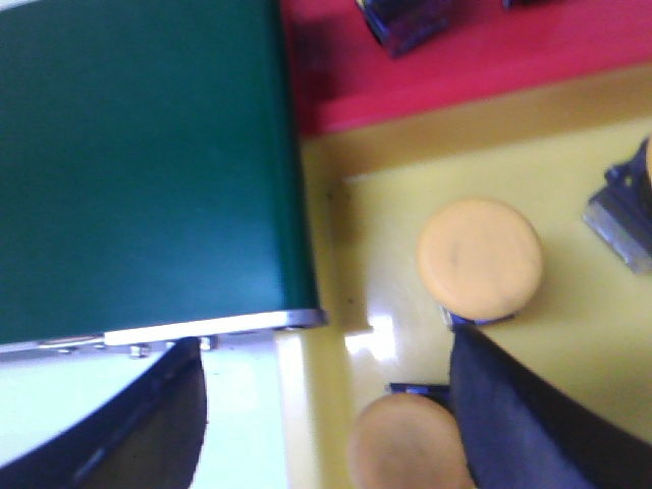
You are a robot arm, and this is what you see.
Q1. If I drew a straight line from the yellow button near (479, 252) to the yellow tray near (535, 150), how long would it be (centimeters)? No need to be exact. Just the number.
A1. 10

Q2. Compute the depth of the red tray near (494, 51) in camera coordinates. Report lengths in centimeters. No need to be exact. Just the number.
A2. 24

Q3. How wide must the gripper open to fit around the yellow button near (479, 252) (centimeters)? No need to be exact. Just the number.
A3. 4

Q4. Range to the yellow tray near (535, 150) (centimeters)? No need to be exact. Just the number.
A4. 23

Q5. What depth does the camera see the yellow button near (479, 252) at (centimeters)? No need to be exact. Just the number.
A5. 15

